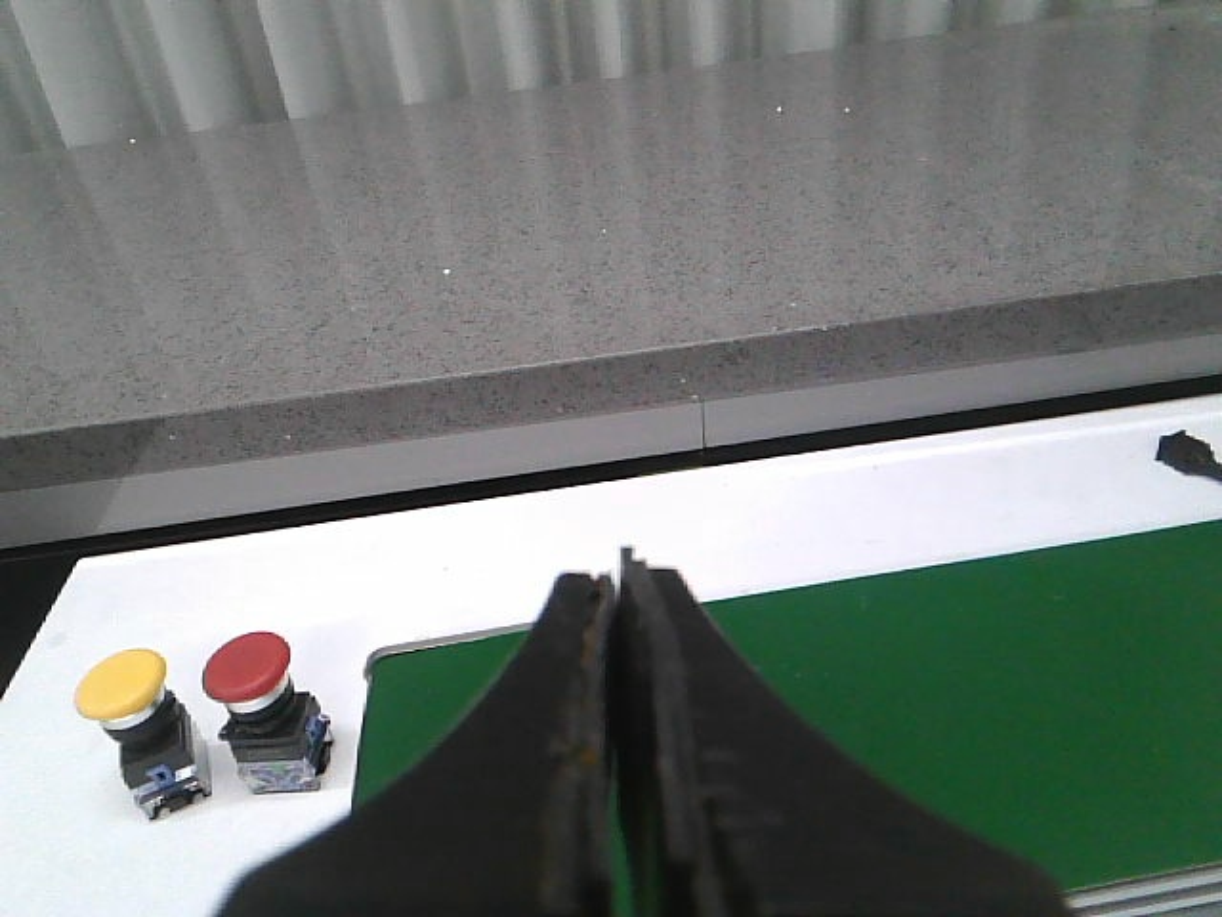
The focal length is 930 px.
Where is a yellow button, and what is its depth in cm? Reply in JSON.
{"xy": [121, 686], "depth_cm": 41.8}
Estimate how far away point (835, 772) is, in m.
0.067
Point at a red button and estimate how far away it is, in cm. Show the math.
Location: (249, 667)
Endpoints: (205, 667), (287, 667)
Span in pixels = 287 - 205 = 82 px
Physical span ≈ 3.8 cm
Distance from the camera = focal length · physical span / span in pixels = 930 · 3.8 / 82 = 43.1 cm
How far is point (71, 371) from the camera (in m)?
0.624
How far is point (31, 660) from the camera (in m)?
0.543
